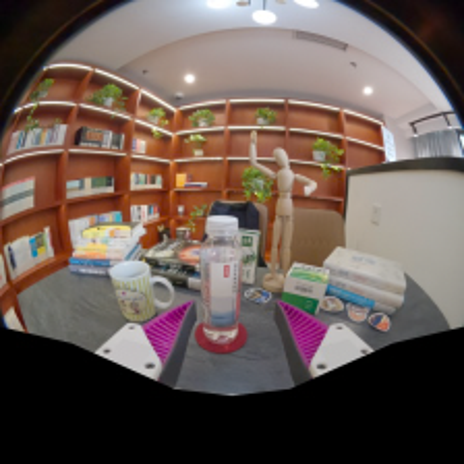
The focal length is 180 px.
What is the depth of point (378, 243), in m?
0.663
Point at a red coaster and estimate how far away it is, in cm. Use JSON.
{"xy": [241, 338], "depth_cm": 25.5}
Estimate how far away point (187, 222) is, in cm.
263.8
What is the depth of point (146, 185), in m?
2.046
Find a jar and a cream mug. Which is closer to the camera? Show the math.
Jar: pixel (220, 253), depth ≈ 21.3 cm
Cream mug: pixel (133, 280), depth ≈ 25.1 cm
Compare the depths: 21.3 < 25.1
Closer to the camera: jar
